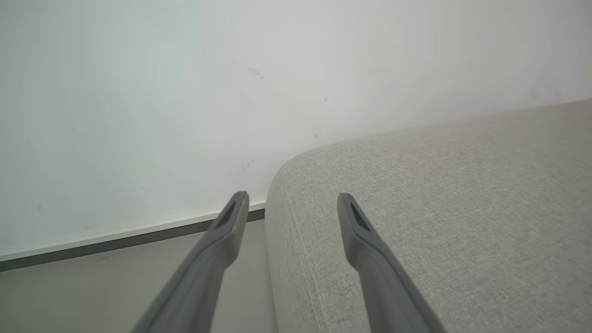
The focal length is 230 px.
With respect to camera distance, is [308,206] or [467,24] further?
[467,24]

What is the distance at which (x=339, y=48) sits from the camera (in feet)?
1.638

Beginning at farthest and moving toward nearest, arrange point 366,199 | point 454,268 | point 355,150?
1. point 355,150
2. point 366,199
3. point 454,268

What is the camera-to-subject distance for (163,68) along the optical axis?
456 mm

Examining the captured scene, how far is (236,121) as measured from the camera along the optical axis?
54.5 cm

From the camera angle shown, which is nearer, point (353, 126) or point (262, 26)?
point (262, 26)

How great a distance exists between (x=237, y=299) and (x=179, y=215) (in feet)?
0.991

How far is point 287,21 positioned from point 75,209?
0.709 metres

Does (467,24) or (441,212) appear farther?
(467,24)

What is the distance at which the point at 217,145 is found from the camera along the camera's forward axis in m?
0.568

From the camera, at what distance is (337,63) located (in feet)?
1.693

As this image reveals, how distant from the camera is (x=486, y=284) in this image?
14.7cm

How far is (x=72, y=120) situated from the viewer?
18.49 inches

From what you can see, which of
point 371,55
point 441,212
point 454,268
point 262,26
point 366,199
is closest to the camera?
point 454,268

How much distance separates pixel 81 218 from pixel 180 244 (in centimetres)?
26.7

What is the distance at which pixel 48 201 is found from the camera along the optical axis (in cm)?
55.4

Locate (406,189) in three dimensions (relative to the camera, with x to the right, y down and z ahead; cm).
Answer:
(11.9, 0.5, 23.6)

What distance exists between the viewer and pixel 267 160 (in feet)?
2.035

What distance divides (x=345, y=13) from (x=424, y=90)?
0.295m

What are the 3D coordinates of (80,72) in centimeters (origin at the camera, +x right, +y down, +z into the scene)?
(-42.3, -22.2, 42.8)

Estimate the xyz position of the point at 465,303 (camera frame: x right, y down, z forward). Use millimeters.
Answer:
(113, 78, 143)

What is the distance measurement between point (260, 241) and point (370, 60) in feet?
1.814

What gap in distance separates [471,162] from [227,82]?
470 millimetres
